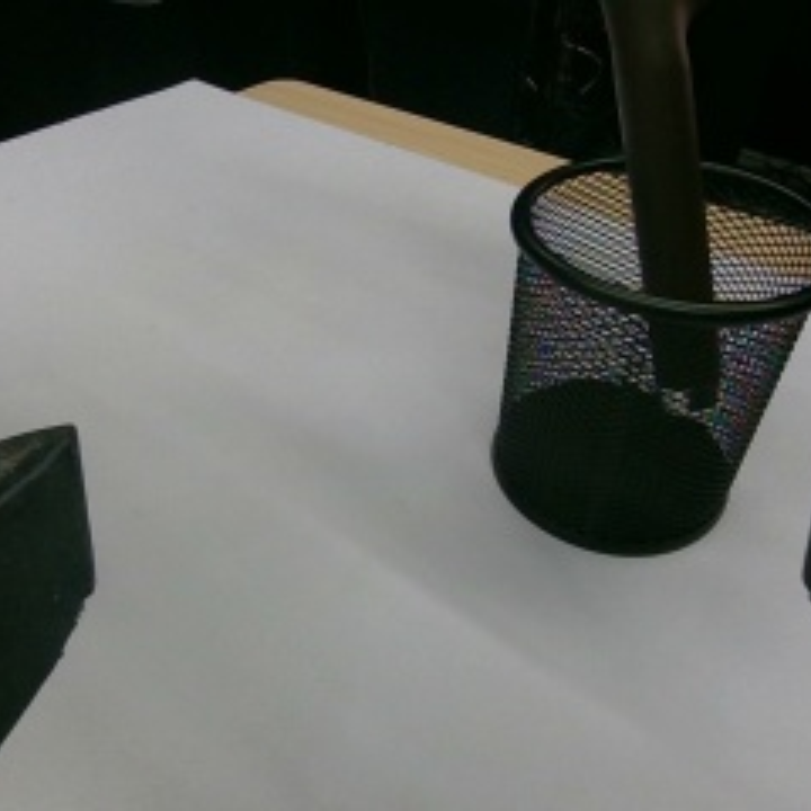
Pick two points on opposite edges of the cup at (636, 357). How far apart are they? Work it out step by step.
Physical size ≈ 7.5 cm
Edges: (508, 347), (781, 369)
Size in the image = √((781 - 508)² + (369 - 347)²) = 274 px
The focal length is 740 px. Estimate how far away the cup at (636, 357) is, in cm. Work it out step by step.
Distance = focal length · physical size / size in the image = 740 · 7.5 / 274 = 20.3 cm
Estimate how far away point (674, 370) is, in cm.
18.8
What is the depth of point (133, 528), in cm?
24.7
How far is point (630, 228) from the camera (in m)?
0.247
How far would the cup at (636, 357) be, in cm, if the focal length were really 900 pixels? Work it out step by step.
Distance = focal length · physical size / size in the image = 900 · 7.5 / 274 = 24.6 cm
